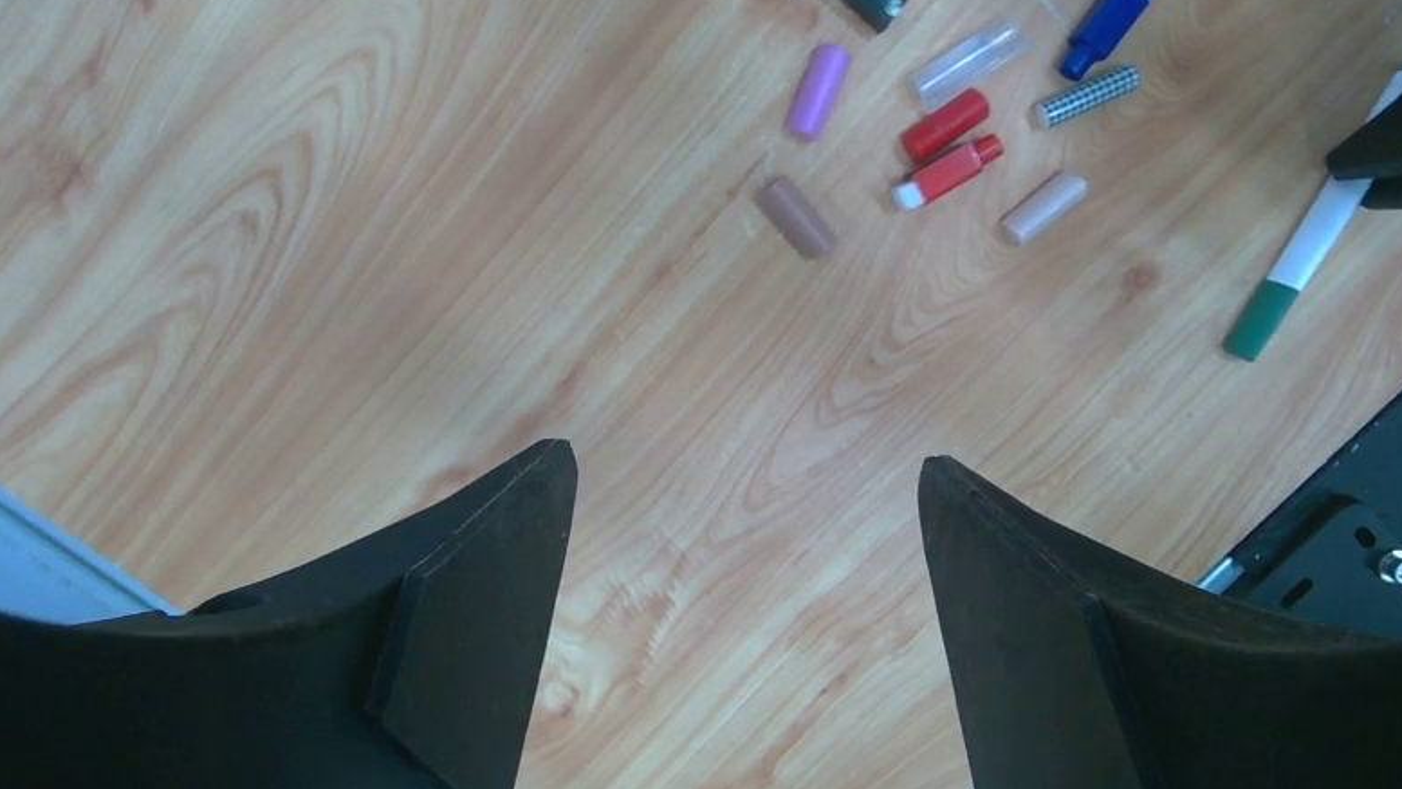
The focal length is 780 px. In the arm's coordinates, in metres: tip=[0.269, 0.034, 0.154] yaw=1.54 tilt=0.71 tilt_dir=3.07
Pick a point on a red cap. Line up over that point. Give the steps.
Red cap: pixel (953, 120)
Where the gripper would land: (735, 356)
Gap right in the image ≈ 0.073 m
Gap up in the image ≈ 0.085 m
Image right, in the arm's axes = (cos(yaw), sin(yaw)) = (cos(1.54), sin(1.54)) = (0.031, 1.000)
Image up, in the arm's axes = (-sin(yaw), cos(yaw)) = (-1.000, 0.031)
Move = gap right × image right + gap up × image up = 0.073 × (0.031, 1.000) + 0.085 × (-1.000, 0.031) = (-0.083, 0.076) m
Target = tip + move = (0.269, 0.034) + (-0.083, 0.076) = (0.186, 0.110) m
Distance to move = √((-0.083)² + 0.076²) = 0.113 m
Already lined up (within 0.02 m)? 0.113 ≥ 0.02, so no
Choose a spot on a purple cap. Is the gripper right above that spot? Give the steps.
Purple cap: pixel (830, 56)
Where the gripper would land: (735, 356)
Gap right in the image ≈ 0.030 m
Gap up in the image ≈ 0.105 m
Image right, in the arm's axes = (cos(yaw), sin(yaw)) = (cos(1.54), sin(1.54)) = (0.031, 1.000)
Image up, in the arm's axes = (-sin(yaw), cos(yaw)) = (-1.000, 0.031)
Move = gap right × image right + gap up × image up = 0.030 × (0.031, 1.000) + 0.105 × (-1.000, 0.031) = (-0.104, 0.033) m
Target = tip + move = (0.269, 0.034) + (-0.104, 0.033) = (0.165, 0.067) m
Distance to move = √((-0.104)² + 0.033²) = 0.109 m
Lined up (within 0.02 m)? 0.109 ≥ 0.02, so no
